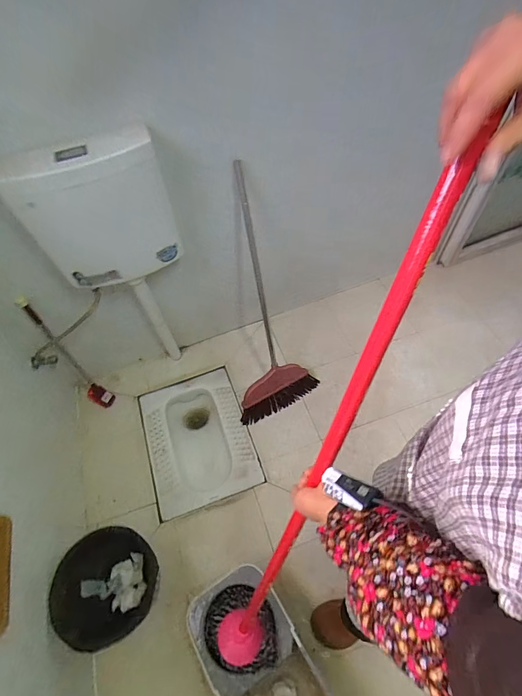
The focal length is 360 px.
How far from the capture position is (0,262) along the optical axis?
1010 mm

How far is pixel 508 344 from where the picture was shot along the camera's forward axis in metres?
1.729

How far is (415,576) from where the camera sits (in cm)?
33.1

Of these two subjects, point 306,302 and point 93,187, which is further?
point 306,302

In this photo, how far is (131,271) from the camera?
109.9 cm

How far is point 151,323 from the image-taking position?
1422mm

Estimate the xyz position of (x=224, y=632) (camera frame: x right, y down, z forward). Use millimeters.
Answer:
(-91, 702, 882)

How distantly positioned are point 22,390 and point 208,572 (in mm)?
917

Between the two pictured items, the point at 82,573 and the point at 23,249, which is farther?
the point at 82,573

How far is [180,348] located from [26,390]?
588 millimetres

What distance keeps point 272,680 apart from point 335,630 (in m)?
0.215

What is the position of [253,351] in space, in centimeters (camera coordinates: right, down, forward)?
(-3.2, 1.5, 160.2)

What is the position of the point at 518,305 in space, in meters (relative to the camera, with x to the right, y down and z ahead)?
(1.234, -0.204, 1.713)

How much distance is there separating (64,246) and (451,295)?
1605mm

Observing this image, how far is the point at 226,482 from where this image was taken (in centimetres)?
132.2

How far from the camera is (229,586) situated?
0.981 metres

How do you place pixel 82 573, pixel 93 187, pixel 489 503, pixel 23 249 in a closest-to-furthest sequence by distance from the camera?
pixel 489 503, pixel 93 187, pixel 23 249, pixel 82 573

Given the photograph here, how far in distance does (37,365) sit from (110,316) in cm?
31.1

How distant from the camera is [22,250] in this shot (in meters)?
1.000

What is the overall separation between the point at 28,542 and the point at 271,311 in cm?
123.5

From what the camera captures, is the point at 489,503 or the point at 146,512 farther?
the point at 146,512

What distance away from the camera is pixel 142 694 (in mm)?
1008

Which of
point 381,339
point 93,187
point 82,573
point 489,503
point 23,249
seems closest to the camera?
point 489,503
